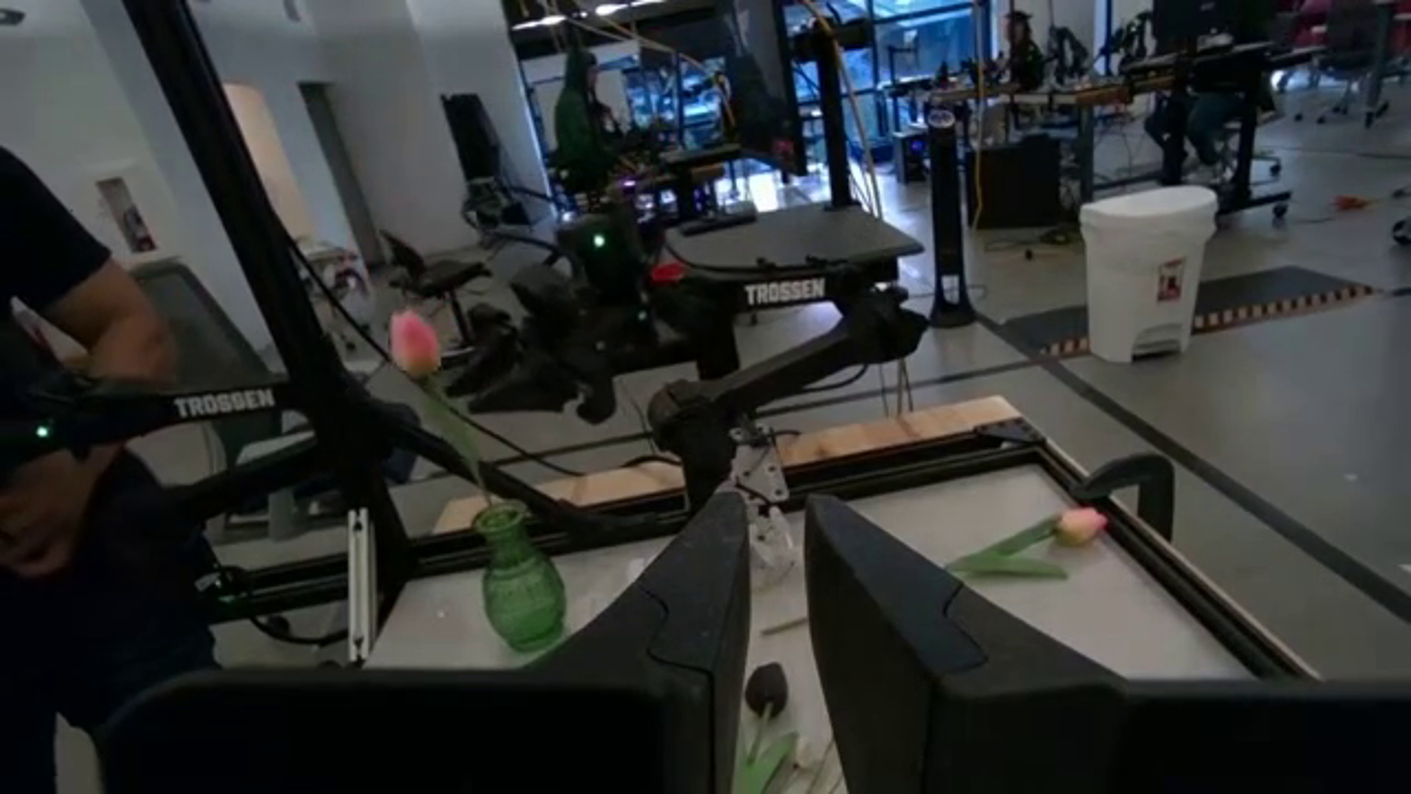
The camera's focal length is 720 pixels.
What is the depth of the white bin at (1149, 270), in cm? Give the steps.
Physical span: about 65.1 cm
Edge pixels: (1146, 190), (1157, 353)
Span in the image = sqrt((1157 - 1146)^2 + (353 - 190)^2) = 163 px
Depth = focal length * physical span / span in the image = 720 * 65.1 / 163 = 287.6 cm
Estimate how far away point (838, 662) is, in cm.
8.5
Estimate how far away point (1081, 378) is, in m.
2.851
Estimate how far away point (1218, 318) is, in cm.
312.1
